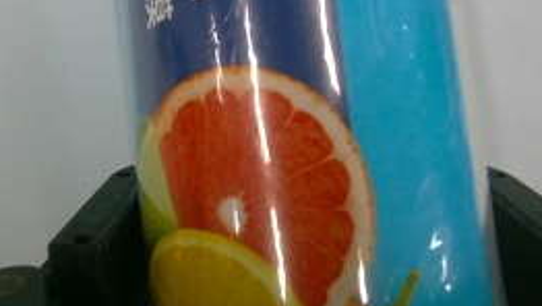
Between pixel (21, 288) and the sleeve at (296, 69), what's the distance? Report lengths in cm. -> 4.8 cm.
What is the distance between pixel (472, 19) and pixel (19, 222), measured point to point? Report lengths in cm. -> 12.4 cm.
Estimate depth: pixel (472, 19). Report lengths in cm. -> 12.0 cm.
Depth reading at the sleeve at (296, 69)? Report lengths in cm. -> 5.9 cm.
